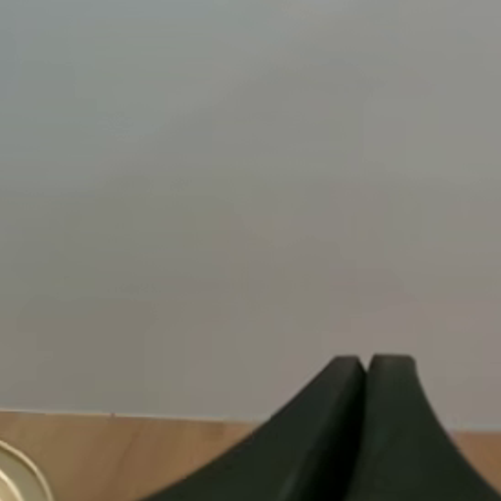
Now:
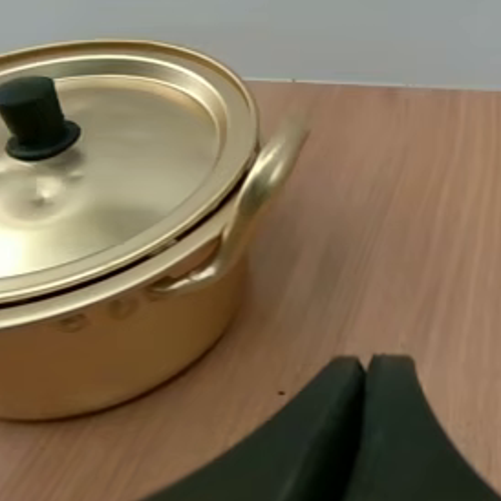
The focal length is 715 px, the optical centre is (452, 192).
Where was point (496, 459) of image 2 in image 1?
out of view
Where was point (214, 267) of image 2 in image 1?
out of view
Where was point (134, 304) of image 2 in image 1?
out of view
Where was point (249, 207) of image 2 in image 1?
out of view
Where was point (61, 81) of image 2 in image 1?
out of view
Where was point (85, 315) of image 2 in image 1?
out of view
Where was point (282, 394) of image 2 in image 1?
out of view
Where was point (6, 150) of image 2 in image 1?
out of view
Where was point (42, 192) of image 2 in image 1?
out of view
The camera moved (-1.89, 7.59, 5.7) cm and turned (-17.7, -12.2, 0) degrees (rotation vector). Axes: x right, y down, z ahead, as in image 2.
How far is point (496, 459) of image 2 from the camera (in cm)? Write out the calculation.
Same point in image 1: out of view, so can't triangulate
Depth by eye ~ 25.5 cm
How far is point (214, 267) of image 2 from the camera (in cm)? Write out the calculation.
Same point in image 1: out of view, so can't triangulate
Depth by eye ~ 25.5 cm
